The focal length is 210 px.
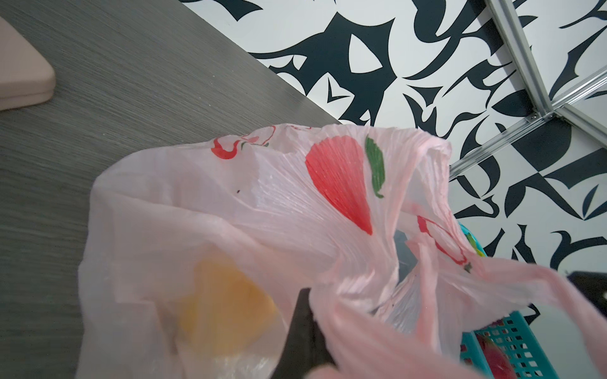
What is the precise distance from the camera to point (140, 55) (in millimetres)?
272

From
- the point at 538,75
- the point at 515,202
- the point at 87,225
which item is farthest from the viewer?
the point at 515,202

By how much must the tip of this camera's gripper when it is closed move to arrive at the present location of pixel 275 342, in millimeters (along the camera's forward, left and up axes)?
(41, 22, -45)

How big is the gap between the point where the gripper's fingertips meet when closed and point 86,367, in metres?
0.141

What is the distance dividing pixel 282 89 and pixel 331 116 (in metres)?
0.171

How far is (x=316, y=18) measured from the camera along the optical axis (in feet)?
1.558

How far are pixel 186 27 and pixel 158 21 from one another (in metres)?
0.049

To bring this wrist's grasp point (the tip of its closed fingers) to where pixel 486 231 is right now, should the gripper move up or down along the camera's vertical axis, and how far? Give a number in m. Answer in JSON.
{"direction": "down", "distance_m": 0.112}

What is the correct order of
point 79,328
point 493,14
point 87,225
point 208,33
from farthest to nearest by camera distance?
point 493,14
point 208,33
point 87,225
point 79,328

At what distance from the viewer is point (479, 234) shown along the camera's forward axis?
735 millimetres

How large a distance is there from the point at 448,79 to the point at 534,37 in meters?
0.204

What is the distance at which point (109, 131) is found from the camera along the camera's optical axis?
200 millimetres

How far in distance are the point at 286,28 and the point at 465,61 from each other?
48.4cm

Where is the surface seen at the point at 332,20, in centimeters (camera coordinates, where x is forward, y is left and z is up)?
(48.1, -4.8, 34.1)

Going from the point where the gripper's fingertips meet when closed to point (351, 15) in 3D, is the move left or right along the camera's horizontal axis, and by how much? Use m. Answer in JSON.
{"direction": "right", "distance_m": 0.091}

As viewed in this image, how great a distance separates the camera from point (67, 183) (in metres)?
0.160

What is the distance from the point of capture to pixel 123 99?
226 millimetres

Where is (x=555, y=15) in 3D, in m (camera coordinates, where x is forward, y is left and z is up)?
(0.508, -0.590, 0.375)

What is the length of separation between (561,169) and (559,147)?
0.225ft

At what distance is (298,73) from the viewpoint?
55.0 centimetres

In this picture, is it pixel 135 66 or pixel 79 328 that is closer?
pixel 79 328

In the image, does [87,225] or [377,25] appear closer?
[87,225]

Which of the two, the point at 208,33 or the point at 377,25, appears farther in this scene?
the point at 377,25

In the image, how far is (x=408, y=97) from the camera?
2.082 ft

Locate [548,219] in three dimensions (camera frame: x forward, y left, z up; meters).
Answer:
(0.618, -0.693, -0.108)

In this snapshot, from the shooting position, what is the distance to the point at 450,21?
504mm
